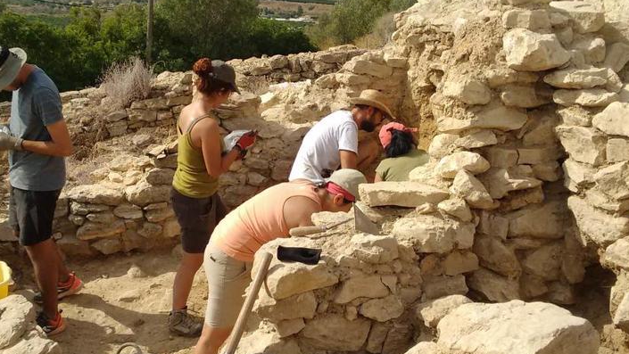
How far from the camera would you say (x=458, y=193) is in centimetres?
429

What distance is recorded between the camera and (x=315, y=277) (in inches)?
142

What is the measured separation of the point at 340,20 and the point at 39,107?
2402 cm

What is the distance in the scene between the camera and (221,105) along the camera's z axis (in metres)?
6.99

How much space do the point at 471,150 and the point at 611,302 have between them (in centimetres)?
134

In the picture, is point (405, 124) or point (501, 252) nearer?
point (501, 252)

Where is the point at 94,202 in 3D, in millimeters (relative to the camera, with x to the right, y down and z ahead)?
(-2204, 259, 6407)

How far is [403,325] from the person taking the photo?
3870mm

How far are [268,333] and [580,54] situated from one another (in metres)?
2.85

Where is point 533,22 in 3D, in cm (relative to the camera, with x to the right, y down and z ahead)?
(154, -108, 451)

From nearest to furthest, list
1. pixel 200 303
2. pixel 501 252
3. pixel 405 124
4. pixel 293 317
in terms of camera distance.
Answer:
pixel 293 317
pixel 501 252
pixel 200 303
pixel 405 124

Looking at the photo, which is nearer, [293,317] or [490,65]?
[293,317]

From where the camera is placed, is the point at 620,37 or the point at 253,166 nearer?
the point at 620,37

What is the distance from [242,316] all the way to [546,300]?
7.46ft

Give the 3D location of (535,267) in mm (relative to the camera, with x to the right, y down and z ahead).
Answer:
(1531, 629, 4486)

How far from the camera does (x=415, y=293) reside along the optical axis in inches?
156

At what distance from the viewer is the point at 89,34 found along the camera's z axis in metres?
22.1

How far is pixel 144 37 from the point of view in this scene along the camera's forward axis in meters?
21.6

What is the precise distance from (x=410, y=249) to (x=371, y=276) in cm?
35

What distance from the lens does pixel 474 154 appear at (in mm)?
4409

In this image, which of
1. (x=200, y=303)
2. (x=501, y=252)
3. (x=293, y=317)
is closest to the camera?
(x=293, y=317)

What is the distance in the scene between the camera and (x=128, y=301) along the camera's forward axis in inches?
229

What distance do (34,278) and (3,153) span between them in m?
2.73
